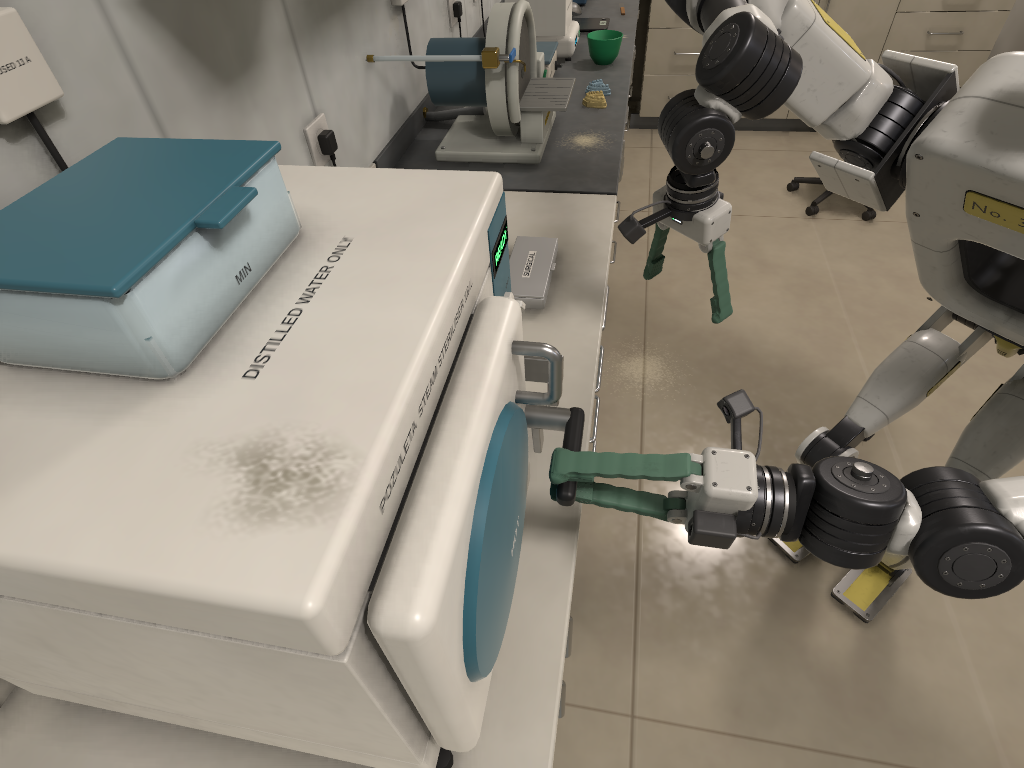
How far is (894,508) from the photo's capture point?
45.5cm

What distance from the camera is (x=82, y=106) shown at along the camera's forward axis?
2.108ft

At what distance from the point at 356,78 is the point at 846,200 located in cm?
270.8

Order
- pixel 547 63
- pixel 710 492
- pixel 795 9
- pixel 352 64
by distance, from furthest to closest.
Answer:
1. pixel 547 63
2. pixel 352 64
3. pixel 795 9
4. pixel 710 492

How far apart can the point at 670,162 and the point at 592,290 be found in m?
2.694

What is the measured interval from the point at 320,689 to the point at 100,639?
149 millimetres

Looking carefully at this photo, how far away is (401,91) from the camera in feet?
4.975

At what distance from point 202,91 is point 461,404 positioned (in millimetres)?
725

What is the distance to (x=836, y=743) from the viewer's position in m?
1.286

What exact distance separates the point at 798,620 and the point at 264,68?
1.716m

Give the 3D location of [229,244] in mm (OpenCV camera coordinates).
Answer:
(-205, -101, 412)

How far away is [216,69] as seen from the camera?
84.2 cm

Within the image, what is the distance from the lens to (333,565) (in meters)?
0.282

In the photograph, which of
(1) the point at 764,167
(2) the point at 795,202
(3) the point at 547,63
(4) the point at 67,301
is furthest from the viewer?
(1) the point at 764,167

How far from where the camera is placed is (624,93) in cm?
178.4

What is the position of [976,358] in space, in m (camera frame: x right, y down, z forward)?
(1.728, -0.095, 2.110)

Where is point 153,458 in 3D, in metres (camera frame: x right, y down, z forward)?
(-0.210, 0.044, 0.332)

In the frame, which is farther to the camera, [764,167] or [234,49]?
[764,167]

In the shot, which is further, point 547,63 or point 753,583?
point 547,63

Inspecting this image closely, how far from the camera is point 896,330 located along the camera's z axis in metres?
2.241

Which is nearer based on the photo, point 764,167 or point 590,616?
point 590,616

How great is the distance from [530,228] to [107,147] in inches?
34.40

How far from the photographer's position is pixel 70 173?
0.432m
